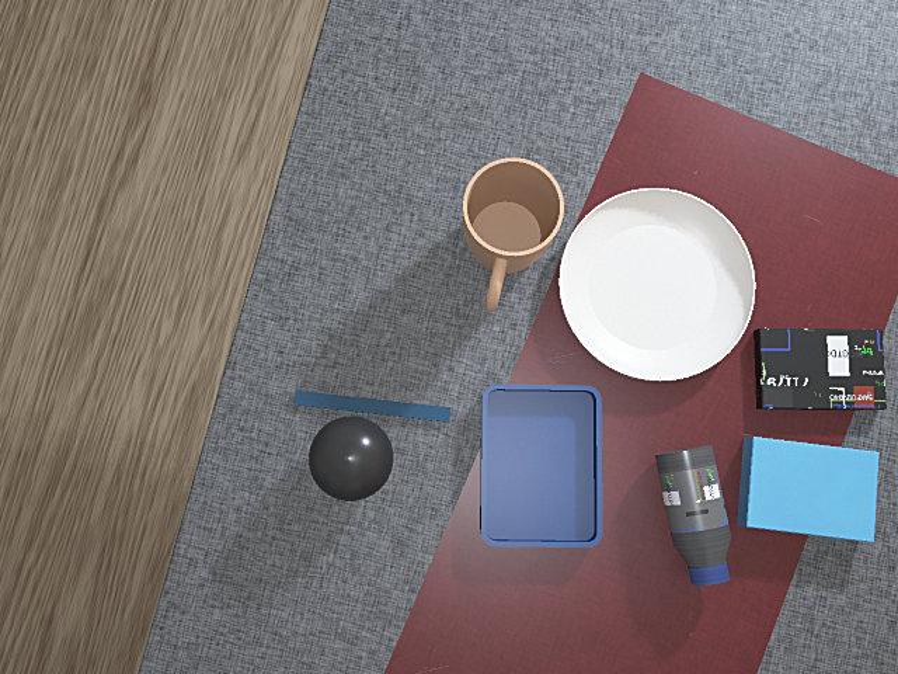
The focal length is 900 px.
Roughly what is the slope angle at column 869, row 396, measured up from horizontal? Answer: 0°.
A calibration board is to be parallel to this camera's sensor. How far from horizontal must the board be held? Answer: 8°.
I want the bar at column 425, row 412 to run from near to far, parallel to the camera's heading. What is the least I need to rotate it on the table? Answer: 85°.
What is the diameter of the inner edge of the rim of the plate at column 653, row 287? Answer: 6.3 in.
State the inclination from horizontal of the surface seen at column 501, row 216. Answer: 0°.
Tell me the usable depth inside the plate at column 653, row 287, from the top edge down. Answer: 0.7 in.
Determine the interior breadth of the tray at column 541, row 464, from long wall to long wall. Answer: 3.5 in.
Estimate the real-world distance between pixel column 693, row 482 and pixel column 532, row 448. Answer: 5.1 in.
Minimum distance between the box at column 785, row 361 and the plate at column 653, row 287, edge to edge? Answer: 0.5 in.
